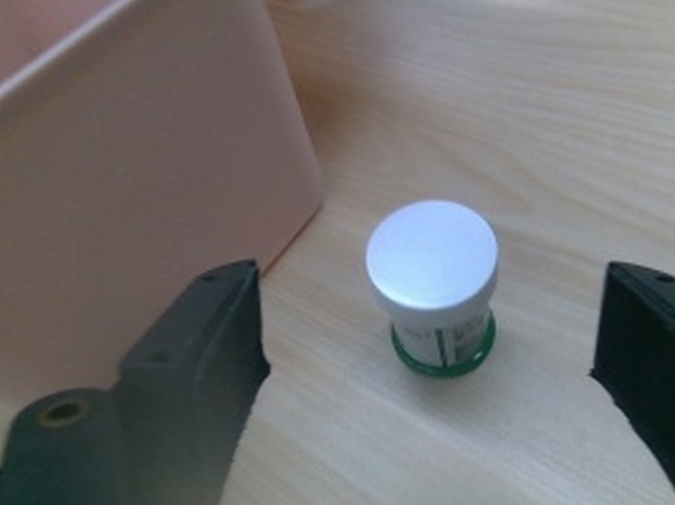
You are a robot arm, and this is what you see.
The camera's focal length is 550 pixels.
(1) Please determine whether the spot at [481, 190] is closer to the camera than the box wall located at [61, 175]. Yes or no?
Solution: No
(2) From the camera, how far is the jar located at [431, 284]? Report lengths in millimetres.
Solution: 157 millimetres
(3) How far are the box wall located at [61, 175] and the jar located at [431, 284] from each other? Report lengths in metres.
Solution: 0.102 metres
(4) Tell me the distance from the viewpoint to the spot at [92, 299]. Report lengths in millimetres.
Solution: 171 millimetres
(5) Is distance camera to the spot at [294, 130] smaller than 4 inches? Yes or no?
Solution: No
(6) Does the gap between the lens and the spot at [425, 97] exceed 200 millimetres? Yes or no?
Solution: Yes
